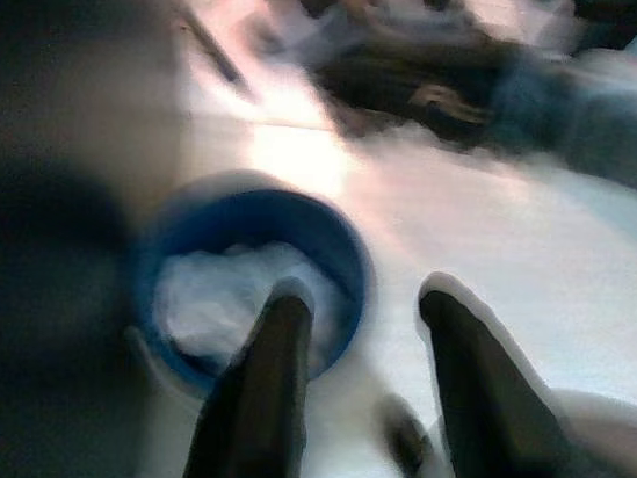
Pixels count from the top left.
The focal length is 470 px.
- the point at 431,325 depth estimate: 10 cm
- the point at 303,325/the point at 556,419 farther from lens: The point at 303,325
- the point at 261,49 range from camera: 103 cm
- line length the point at 219,290 to the point at 282,160: 35 cm
- camera depth of the point at 282,160: 92 cm
- larger camera distance the point at 219,290 or the point at 287,140: The point at 287,140
- the point at 303,325 ↔ the point at 261,49 distance: 103 cm
